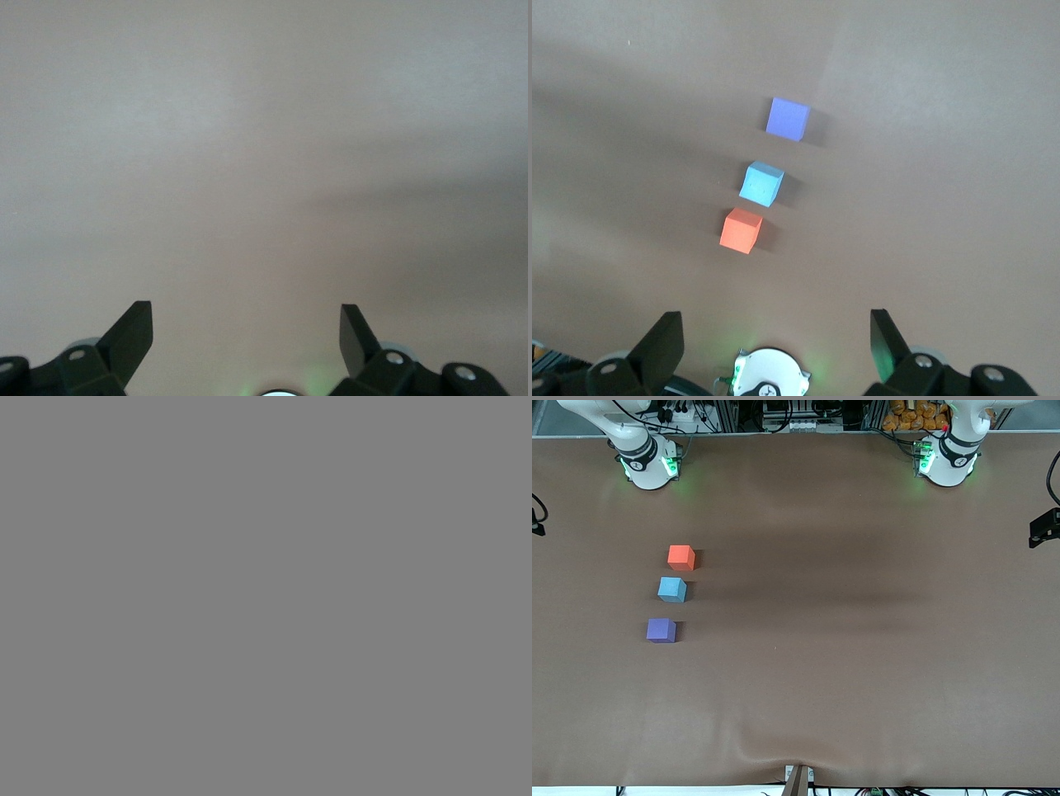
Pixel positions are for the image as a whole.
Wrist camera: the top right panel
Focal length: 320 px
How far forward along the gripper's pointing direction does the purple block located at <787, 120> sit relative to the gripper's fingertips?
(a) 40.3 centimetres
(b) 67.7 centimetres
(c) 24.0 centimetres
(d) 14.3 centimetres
(a) 40.3 centimetres

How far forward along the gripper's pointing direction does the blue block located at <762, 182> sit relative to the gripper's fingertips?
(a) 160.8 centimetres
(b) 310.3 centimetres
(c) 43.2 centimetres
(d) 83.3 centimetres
(c) 43.2 centimetres

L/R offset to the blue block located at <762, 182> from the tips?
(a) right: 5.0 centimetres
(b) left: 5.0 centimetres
(b) left: 5.0 centimetres

